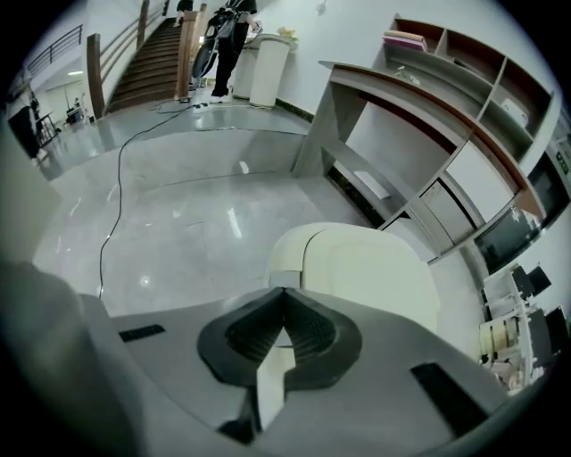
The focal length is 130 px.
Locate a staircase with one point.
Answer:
(149, 55)

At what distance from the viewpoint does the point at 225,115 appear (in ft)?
2.44

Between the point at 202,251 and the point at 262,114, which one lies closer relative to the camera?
the point at 202,251

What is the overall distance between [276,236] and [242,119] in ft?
2.63

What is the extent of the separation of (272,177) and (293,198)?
232mm

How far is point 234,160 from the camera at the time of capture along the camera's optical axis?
739 millimetres

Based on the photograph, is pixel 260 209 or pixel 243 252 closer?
pixel 243 252

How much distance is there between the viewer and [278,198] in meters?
0.79

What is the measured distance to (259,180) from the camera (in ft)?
2.79

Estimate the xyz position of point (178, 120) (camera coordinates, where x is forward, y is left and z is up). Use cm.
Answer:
(58.2, 65.3, 64.9)

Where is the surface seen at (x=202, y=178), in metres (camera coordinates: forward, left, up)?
(0.733, 0.504, 0.280)

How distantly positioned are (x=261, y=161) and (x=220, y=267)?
68.1 cm

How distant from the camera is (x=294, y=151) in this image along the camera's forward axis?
86.3 centimetres

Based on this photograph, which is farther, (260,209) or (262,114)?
(262,114)

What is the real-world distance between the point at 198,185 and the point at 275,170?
20.52 inches

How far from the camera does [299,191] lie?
883mm

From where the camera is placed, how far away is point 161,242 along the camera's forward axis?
0.47 meters

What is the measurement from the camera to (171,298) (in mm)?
367
